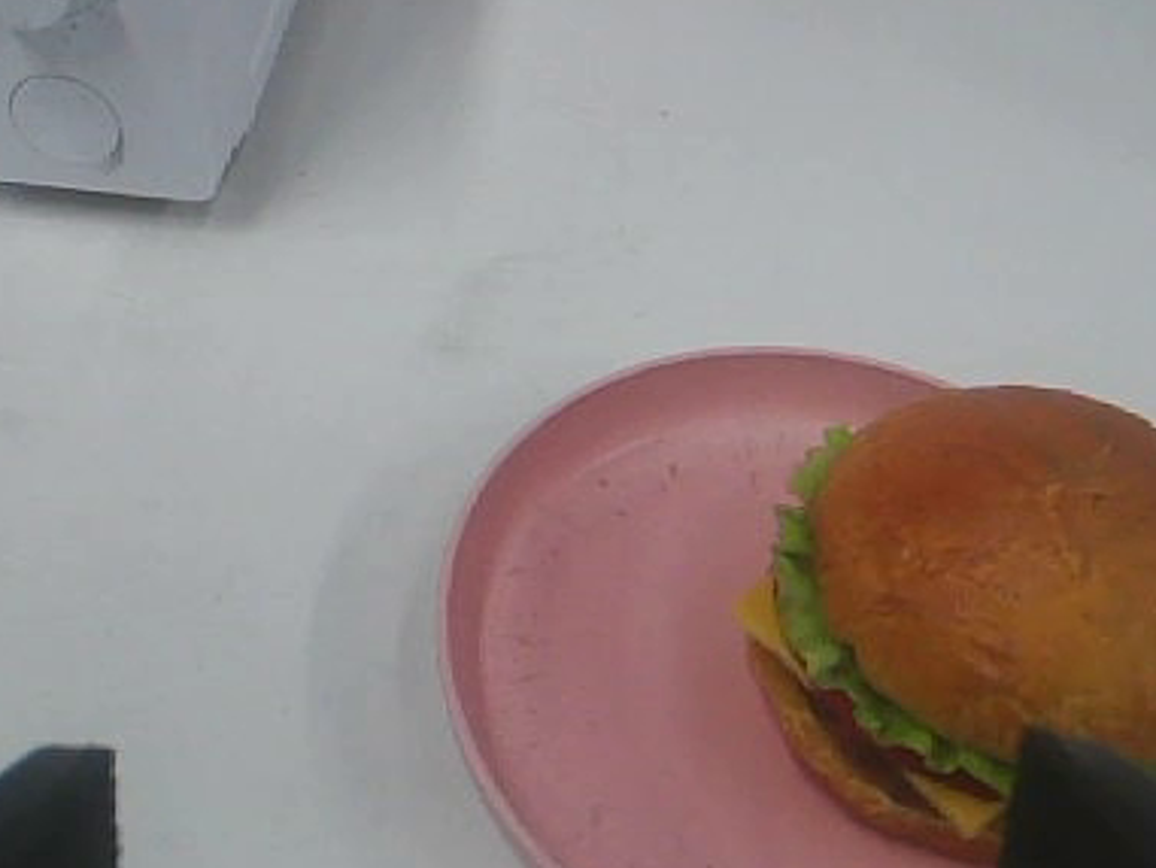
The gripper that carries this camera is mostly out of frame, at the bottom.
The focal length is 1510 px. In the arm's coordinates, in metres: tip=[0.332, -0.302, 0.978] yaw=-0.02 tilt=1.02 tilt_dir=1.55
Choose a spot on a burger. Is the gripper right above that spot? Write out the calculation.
Burger: at (1017, 605)
Going straight down, the gripper lands: below the image
Gap right in the image ≈ 0.105 m
Gap up in the image ≈ 0.125 m
Image right, in the arm's axes = (cos(yaw), sin(yaw)) = (cos(-0.02), sin(-0.02)) = (1.000, -0.020)
Image up, in the arm's axes = (-sin(yaw), cos(yaw)) = (0.020, 1.000)
Move = gap right * image right + gap up * image up = 0.105 * (1.000, -0.020) + 0.125 * (0.020, 1.000) = (0.107, 0.123) m
Target = tip + move = (0.332, -0.302) + (0.107, 0.123) = (0.439, -0.179) m
Length of the move = sqrt(0.107^2 + 0.123^2) = 0.163 m
Lined up (within 0.02 m)? 0.163 >= 0.02, so no
